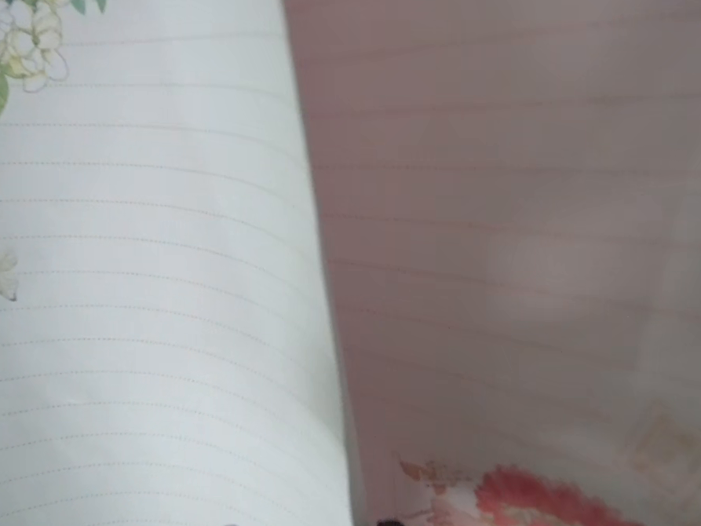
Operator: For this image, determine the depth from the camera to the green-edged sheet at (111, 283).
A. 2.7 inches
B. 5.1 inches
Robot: B.
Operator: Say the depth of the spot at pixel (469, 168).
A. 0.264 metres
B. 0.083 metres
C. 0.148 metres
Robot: B.
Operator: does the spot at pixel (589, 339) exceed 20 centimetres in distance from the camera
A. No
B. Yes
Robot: A.
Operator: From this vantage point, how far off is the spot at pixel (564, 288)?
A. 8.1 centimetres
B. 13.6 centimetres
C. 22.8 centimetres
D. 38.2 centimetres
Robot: A.
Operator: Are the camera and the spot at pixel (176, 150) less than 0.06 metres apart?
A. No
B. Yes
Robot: A.
